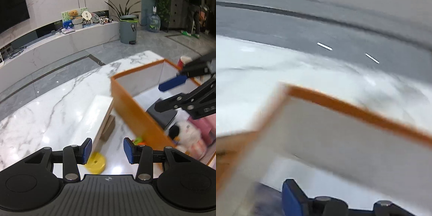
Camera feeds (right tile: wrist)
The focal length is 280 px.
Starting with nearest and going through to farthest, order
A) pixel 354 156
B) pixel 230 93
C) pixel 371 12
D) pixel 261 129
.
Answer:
pixel 261 129 → pixel 354 156 → pixel 230 93 → pixel 371 12

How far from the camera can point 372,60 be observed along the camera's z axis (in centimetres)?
121.5

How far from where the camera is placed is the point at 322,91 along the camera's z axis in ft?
1.486

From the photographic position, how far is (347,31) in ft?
4.500

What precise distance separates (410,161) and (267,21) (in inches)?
50.03

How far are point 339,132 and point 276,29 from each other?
1.152 m

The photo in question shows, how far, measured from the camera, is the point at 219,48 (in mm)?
511

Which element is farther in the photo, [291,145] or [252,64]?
[252,64]

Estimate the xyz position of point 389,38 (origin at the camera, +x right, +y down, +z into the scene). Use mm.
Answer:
(344, -342, 1358)

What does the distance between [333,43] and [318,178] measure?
3.382 ft

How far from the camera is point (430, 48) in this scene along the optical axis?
4.417 feet

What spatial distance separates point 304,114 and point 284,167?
0.084 meters

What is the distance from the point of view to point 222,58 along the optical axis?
1.608 feet

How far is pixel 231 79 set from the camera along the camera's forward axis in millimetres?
453

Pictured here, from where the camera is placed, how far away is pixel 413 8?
144.5cm

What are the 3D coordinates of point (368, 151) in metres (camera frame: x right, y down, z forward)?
(0.048, 0.045, 0.294)

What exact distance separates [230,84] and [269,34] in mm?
918

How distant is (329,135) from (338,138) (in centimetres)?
1.1

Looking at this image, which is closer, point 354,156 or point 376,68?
point 354,156

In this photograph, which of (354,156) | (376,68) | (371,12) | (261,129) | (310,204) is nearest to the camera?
(310,204)

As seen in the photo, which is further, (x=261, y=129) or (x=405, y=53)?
(x=405, y=53)

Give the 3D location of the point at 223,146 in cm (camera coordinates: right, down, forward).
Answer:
(-10.4, 4.0, 27.8)

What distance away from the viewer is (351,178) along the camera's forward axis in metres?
0.335
